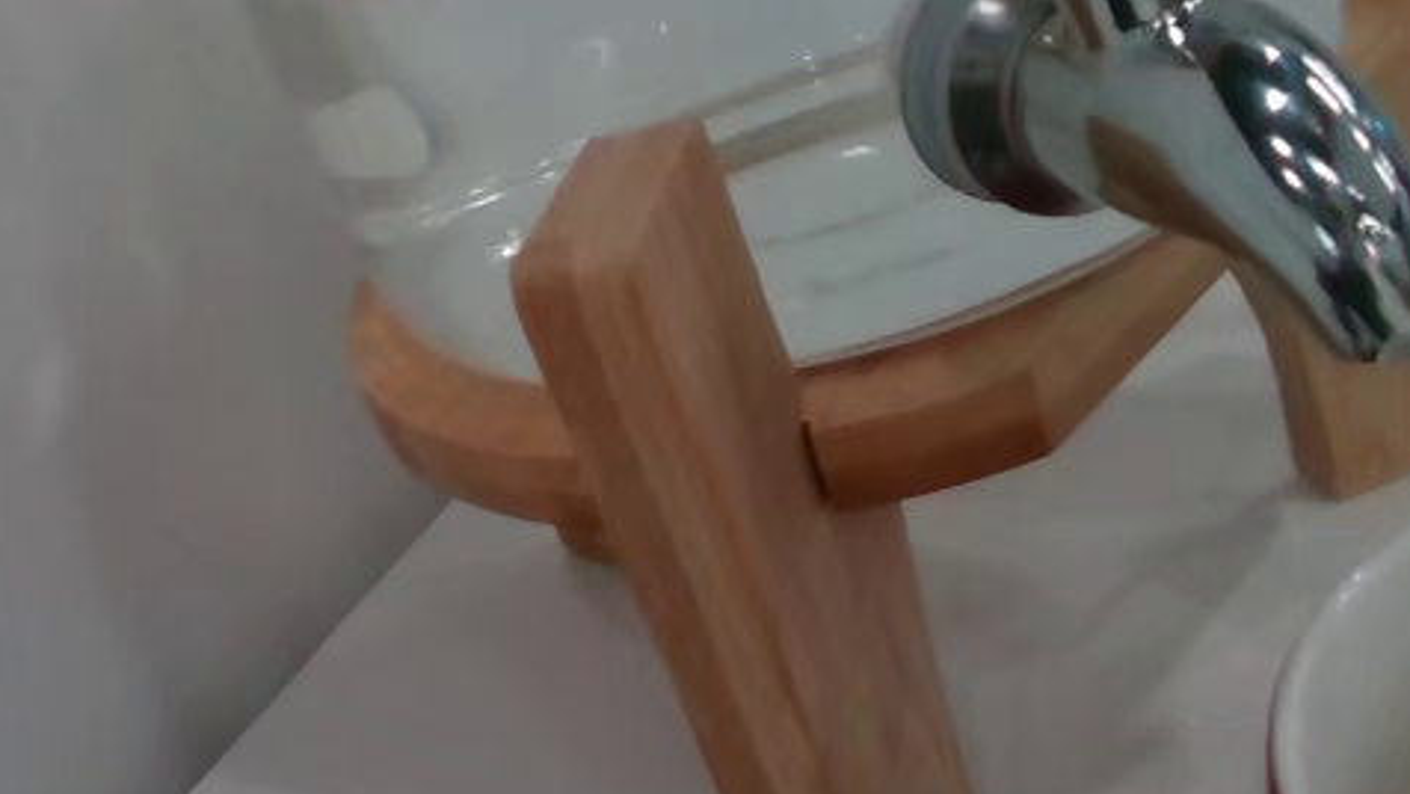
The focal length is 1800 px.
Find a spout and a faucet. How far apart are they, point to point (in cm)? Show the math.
Spout: at (1213, 122), depth ≈ 17.2 cm
Faucet: at (1076, 78), depth ≈ 18.3 cm
Gap in the image plane ≈ 1.1 cm
Depth gap = 18.3 - 17.2 = 1.1 cm
Distance = √(gap in the image plane² + depth gap²) = √(1.1² + 1.1²) = 1.6 cm
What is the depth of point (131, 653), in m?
0.370
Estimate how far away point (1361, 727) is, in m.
0.174
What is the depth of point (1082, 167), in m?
0.187
